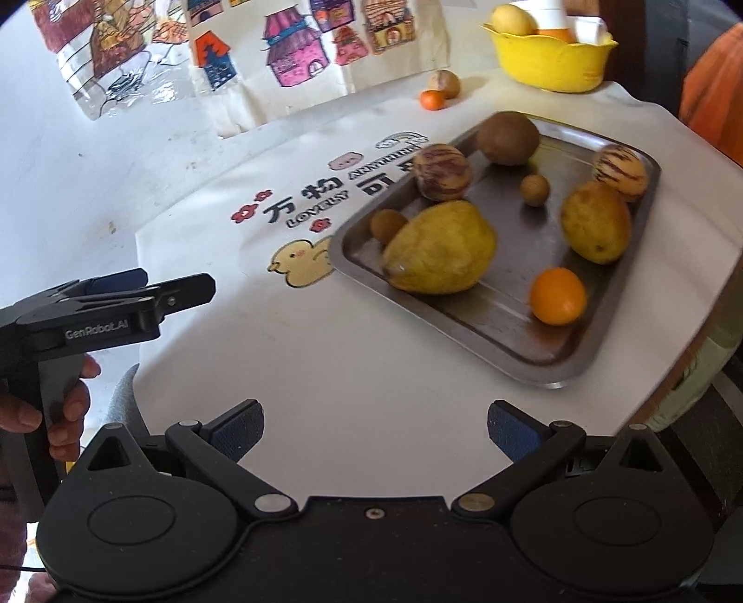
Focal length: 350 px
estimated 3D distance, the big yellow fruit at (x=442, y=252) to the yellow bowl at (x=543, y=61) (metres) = 0.395
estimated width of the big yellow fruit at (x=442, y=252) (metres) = 0.070
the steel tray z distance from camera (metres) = 0.213
